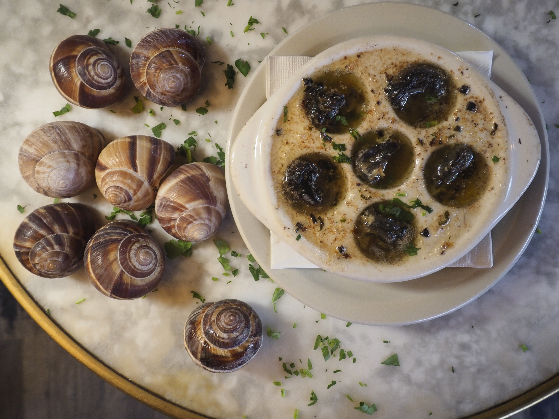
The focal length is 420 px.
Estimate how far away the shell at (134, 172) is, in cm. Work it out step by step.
Endpoints: (96, 162), (173, 162)
Real size ~ 4.3 cm
Size in the image = 173 - 96 = 77 px
Distance = focal length * real size / size in the image = 420 * 4.3 / 77 = 23.5 cm
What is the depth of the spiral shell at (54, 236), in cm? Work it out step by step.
Endpoints: (15, 231), (94, 231)
Real size ~ 4.4 cm
Size in the image = 94 - 15 = 79 px
Distance = focal length * real size / size in the image = 420 * 4.4 / 79 = 23.4 cm
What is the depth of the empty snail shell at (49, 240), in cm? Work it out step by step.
Endpoints: (15, 231), (95, 231)
Real size ~ 4.4 cm
Size in the image = 95 - 15 = 80 px
Distance = focal length * real size / size in the image = 420 * 4.4 / 80 = 23.1 cm
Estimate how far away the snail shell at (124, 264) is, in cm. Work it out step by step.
Endpoints: (83, 259), (164, 259)
Real size ~ 4.5 cm
Size in the image = 164 - 83 = 81 px
Distance = focal length * real size / size in the image = 420 * 4.5 / 81 = 23.3 cm
